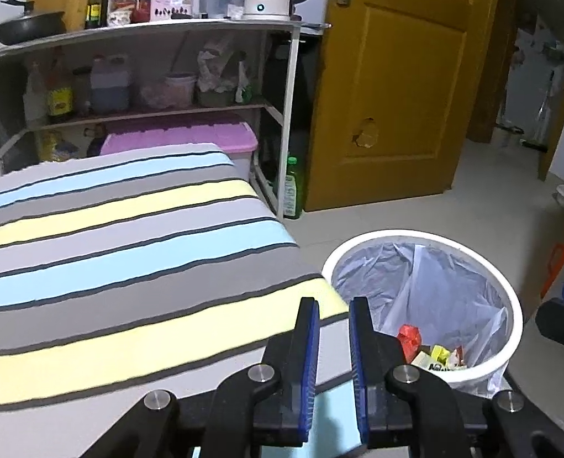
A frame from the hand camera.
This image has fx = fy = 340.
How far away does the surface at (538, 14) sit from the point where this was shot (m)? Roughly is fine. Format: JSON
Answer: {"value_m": 2.0}
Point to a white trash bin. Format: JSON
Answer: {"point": [501, 290]}
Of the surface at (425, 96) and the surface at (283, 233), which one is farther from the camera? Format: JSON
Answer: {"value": "surface at (425, 96)"}
